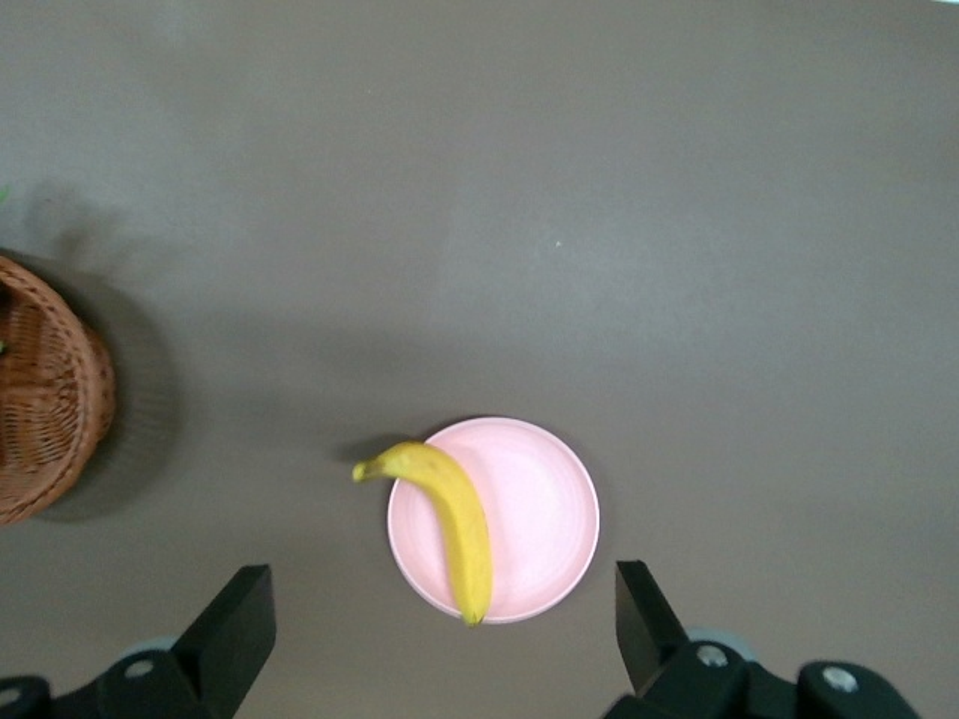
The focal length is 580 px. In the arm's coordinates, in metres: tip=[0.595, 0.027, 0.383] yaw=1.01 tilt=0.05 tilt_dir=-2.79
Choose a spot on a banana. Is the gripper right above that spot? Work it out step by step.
Banana: pixel (417, 463)
Going straight down, the gripper lands at: (485, 390)
Offset right in the image ~ -0.059 m
Offset up in the image ~ -0.058 m
Image right, in the arm's axes = (cos(yaw), sin(yaw)) = (cos(1.01), sin(1.01)) = (0.532, 0.847)
Image up, in the arm's axes = (-sin(yaw), cos(yaw)) = (-0.847, 0.532)
Move = offset right * image right + offset up * image up = -0.059 * (0.532, 0.847) + (-0.058) * (-0.847, 0.532) = (0.018, -0.081) m
Target = tip + move = (0.595, 0.027) + (0.018, -0.081) = (0.613, -0.054) m
Distance to move = sqrt(0.018**2 + (-0.081)**2) = 0.083 m
Lined up (within 0.02 m)? 0.083 >= 0.02, so no
